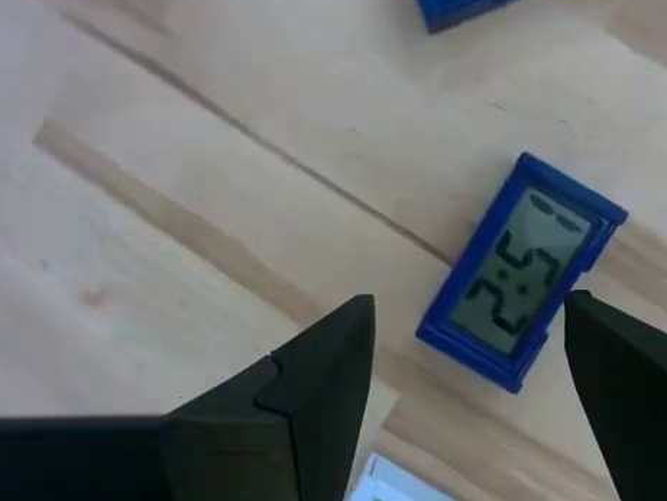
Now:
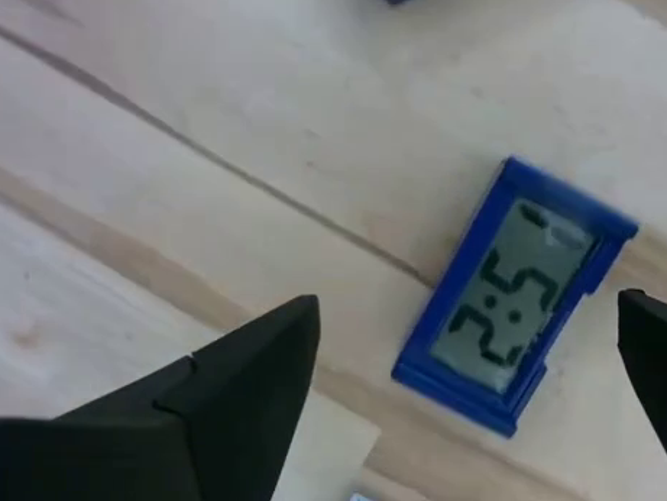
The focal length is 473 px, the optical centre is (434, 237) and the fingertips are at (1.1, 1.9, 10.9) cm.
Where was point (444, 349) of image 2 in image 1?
[461, 315]
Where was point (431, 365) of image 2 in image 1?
[450, 328]
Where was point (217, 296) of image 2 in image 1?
[264, 267]
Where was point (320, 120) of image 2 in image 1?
[364, 122]
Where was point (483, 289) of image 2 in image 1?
[496, 264]
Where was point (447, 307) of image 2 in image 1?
[465, 280]
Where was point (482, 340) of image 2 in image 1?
[494, 309]
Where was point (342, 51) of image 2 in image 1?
[387, 68]
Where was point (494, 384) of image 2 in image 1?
[502, 346]
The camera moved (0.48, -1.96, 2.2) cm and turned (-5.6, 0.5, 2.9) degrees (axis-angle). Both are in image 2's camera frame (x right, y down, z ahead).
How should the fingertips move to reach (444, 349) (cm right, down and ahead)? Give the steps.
Same point in image 1: (461, 315)
Lens distortion: small
With the camera's turn undone = (461, 315) rotated by (5.6, -0.5, -2.9) degrees = (459, 267)
Disparity in y = 267 - 349 = -82 px
Pixels from centre = 267 - 237 = 30 px
Depth = (focal length * move down - pixels from centre * move ahead) / disparity = (473 * (-1.96) - 30 * 2.2) / (-82) = (-927.08 - 66) / (-82) = -993.08 / (-82) = 12.1 cm
Right of the camera = (x - centre x) * depth / focal length = (444 - 434) * 12.1 / 473 = 0.3 cm
Down from the camera = (y - centre y) * depth / focal length = (349 - 237) * 12.1 / 473 = 2.9 cm
From the fingertips = (right, down, depth) - fingertips = (0.3, 2.9, 12.1) - (1.1, 1.9, 10.9) = (-0.8, 1.0, 1.2) cm
Between the fingers? maybe
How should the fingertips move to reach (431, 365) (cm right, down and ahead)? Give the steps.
Same point in image 1: (450, 328)
Lens distortion: small
With the camera's turn undone = (450, 328) rotated by (5.6, -0.5, -2.9) degrees = (449, 280)
Disparity in y = 280 - 365 = -85 px
Pixels from centre = 280 - 237 = 43 px
Depth = (focal length * move down - pixels from centre * move ahead) / disparity = (473 * (-1.96) - 43 * 2.2) / (-85) = (-927.08 - 94.6) / (-85) = -1021.68 / (-85) = 12.0 cm
Right of the camera = (x - centre x) * depth / focal length = (431 - 434) * 12.0 / 473 = -0.1 cm
Down from the camera = (y - centre y) * depth / focal length = (365 - 237) * 12.0 / 473 = 3.2 cm
From the fingertips = (right, down, depth) - fingertips = (-0.1, 3.2, 12.0) - (1.1, 1.9, 10.9) = (-1.2, 1.3, 1.1) cm
Between the fingers? maybe
